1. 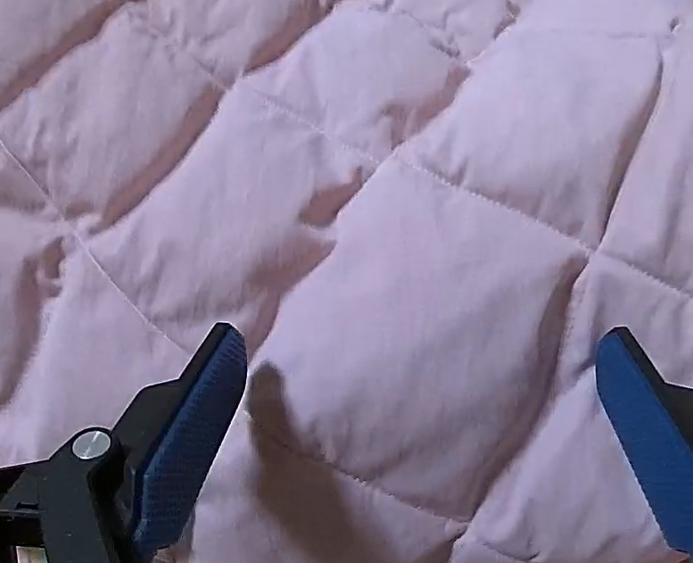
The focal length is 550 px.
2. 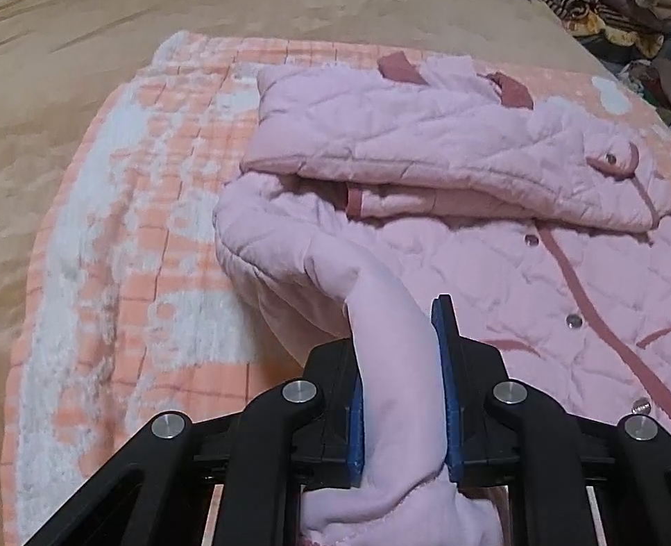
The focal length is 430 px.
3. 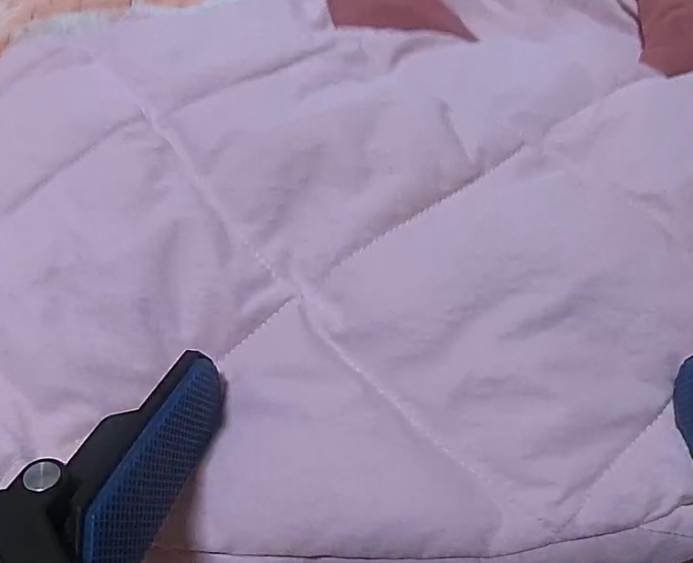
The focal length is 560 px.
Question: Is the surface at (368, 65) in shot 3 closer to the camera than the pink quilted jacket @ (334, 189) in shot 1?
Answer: No.

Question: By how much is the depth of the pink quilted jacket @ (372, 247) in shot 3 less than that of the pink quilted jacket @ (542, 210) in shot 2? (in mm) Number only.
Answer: 235

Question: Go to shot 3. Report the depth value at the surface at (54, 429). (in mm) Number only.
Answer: 112

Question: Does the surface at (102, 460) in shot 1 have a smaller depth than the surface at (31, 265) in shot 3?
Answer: Yes.

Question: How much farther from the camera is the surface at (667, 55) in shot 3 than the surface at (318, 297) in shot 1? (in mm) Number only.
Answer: 114

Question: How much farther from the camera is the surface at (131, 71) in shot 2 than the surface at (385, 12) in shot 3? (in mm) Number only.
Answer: 319

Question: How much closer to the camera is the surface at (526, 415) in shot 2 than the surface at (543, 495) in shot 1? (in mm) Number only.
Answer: 43

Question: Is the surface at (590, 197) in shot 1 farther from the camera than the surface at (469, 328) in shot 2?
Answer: No.

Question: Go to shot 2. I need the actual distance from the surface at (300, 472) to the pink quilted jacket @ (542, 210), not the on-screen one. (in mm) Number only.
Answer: 368

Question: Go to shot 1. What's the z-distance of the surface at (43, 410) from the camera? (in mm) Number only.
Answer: 130

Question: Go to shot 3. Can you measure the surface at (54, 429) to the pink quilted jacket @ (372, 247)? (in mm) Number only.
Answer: 86

